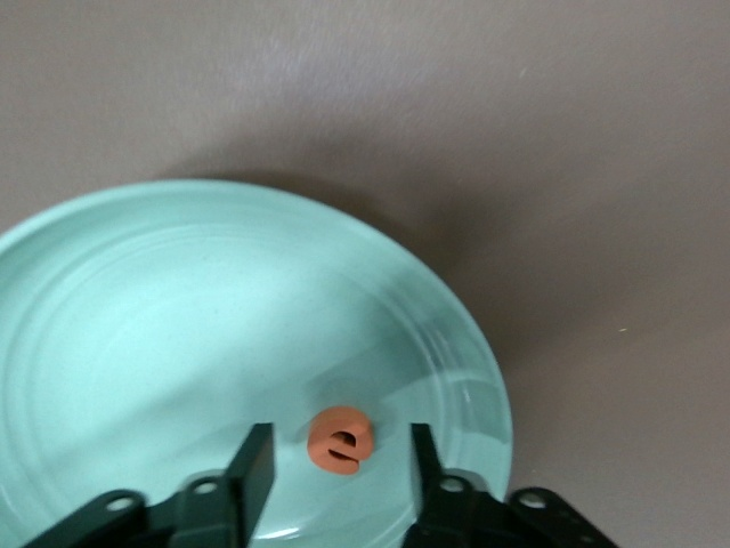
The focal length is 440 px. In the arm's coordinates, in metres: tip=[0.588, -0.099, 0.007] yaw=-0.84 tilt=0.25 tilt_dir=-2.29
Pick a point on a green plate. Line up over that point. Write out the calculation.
Green plate: pixel (178, 314)
Going straight down, the gripper lands at: (340, 446)
Offset right in the image: about -0.051 m
Offset up in the image: about 0.055 m
Image right, in the arm's axes = (cos(yaw), sin(yaw)) = (cos(-0.84), sin(-0.84)) = (0.667, -0.745)
Image up, in the arm's axes = (-sin(yaw), cos(yaw)) = (0.745, 0.667)
Move = offset right * image right + offset up * image up = -0.051 * (0.667, -0.745) + 0.055 * (0.745, 0.667) = (0.007, 0.075) m
New position = tip + move = (0.588, -0.099) + (0.007, 0.075) = (0.595, -0.024) m
Length of the move = sqrt(0.007^2 + 0.075^2) = 0.075 m
Lined up to begin with (within 0.02 m)? 0.075 >= 0.02, so no
